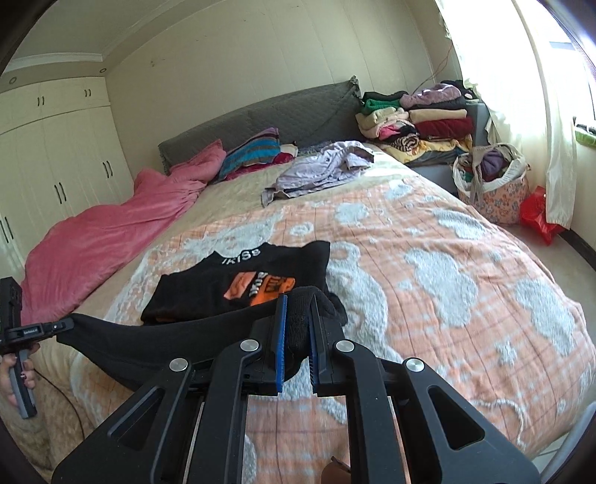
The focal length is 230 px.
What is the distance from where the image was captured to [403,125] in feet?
4.55

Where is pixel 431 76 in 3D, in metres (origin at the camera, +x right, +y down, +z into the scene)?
(1.475, -1.838, 1.655)

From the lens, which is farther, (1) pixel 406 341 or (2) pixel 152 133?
(2) pixel 152 133

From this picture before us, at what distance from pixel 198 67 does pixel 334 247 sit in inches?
105.04

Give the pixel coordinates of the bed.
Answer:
[428,261]

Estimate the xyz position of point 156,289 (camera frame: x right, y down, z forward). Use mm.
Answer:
(-342, 111, 478)

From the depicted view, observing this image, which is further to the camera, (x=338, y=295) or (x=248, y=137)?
(x=248, y=137)

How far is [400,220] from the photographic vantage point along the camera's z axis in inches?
19.15

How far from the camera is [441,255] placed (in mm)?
340

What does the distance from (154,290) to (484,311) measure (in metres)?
0.68

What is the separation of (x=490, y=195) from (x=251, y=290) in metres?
1.39

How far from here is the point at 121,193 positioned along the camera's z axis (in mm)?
2242

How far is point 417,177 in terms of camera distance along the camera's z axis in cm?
71.2

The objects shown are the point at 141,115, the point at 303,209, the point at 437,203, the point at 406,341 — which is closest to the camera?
the point at 406,341

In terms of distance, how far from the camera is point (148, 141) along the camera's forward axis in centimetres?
219.4

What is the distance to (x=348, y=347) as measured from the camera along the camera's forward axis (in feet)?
0.24

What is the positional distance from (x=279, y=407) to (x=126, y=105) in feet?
11.32

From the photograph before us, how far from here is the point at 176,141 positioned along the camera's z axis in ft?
6.84
